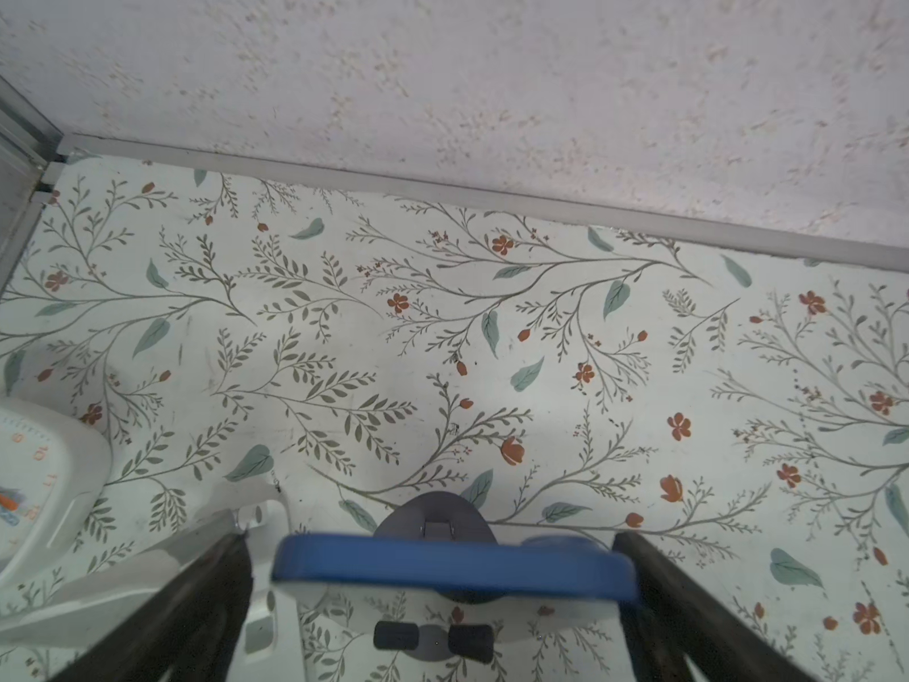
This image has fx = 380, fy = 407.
Operator: how much further forward from the jaw tips to the clock at (15,462)
1. 4.1 inches
2. 2.3 inches
Robot: 1
Operator: Does reaching the clock at (15,462) mean moving the hand left or right?
1. right
2. left
Robot: 2
